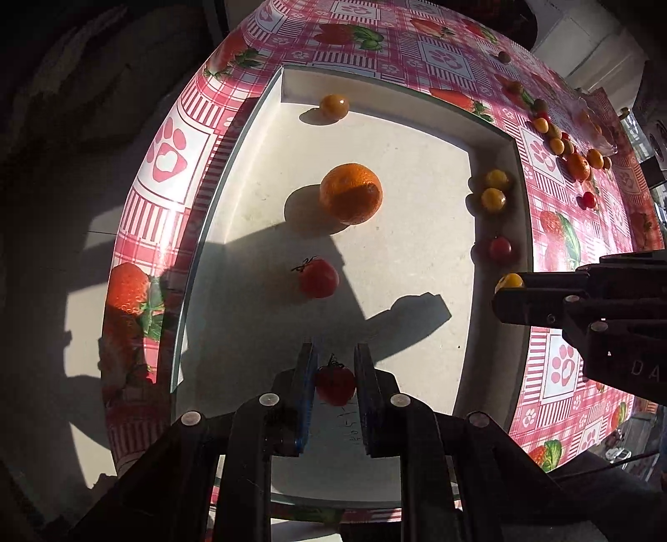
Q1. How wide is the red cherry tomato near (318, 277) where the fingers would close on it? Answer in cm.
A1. 2.2 cm

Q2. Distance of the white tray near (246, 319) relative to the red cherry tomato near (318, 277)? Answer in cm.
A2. 5.3 cm

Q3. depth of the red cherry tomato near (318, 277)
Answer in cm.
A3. 14.0 cm

